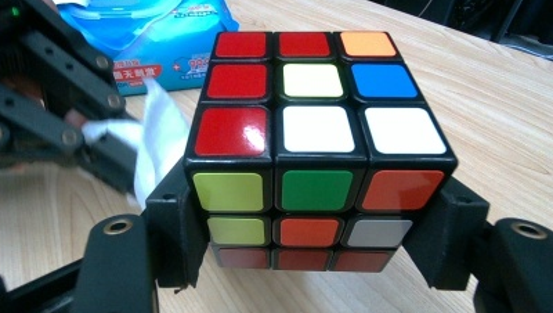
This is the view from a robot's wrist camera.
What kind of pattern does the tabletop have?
The tabletop has a light wood-grain pattern with fine streaks.

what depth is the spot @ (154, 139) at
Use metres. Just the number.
0.120

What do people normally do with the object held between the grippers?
It is a puzzle cube, which people twist and turn to try to get each face to a single colour.

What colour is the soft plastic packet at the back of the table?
The packet is mostly bright blue.

